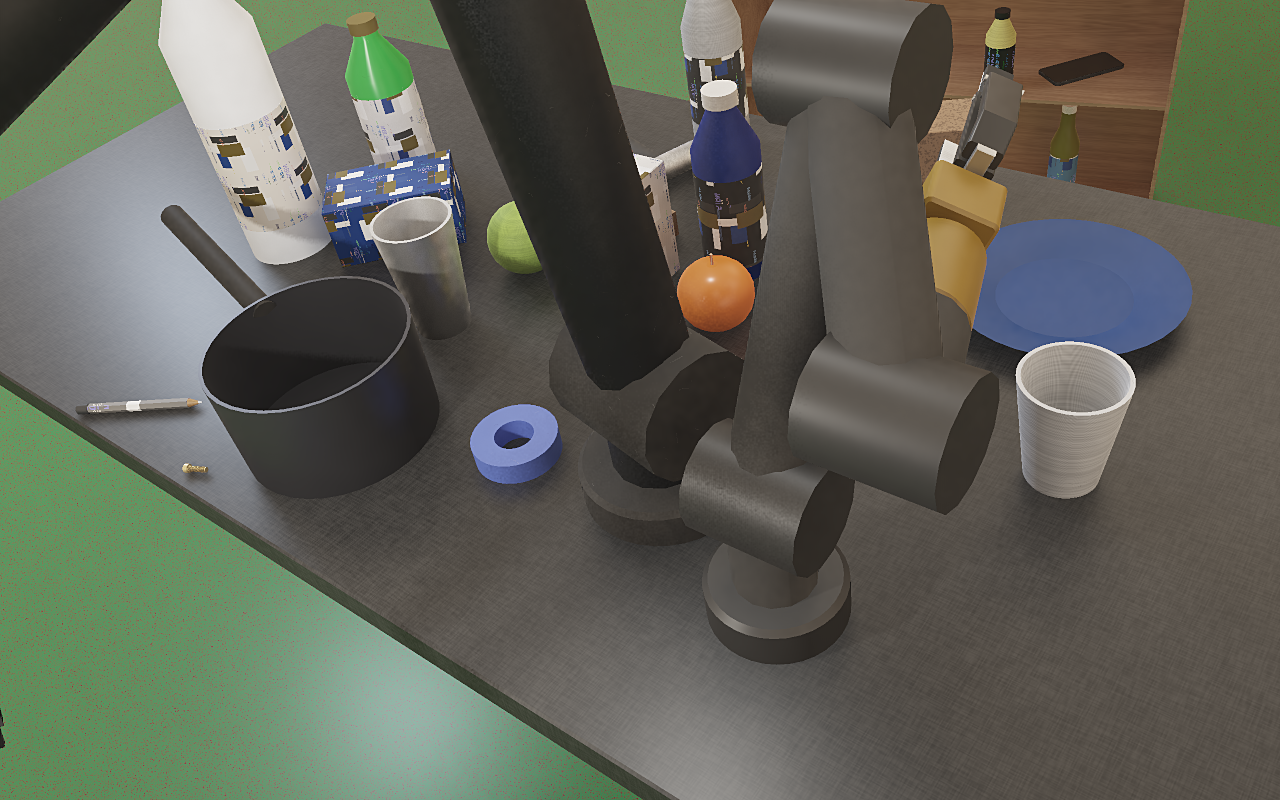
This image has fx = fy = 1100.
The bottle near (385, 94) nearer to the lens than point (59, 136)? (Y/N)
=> Y
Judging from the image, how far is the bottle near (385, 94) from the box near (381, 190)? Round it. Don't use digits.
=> Five inches
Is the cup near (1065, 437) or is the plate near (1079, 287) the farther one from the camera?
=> The plate
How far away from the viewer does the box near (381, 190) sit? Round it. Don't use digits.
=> Forty-three inches
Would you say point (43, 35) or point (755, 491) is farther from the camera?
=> Point (755, 491)
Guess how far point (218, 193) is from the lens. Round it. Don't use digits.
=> Fifty inches
